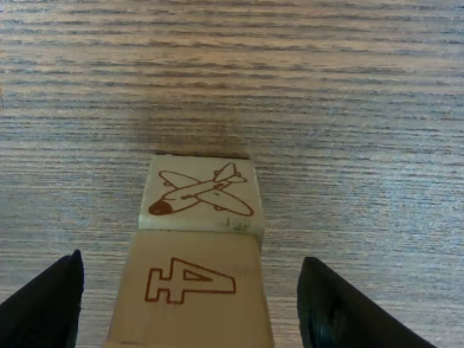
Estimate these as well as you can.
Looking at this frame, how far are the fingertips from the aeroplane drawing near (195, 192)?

20 millimeters.

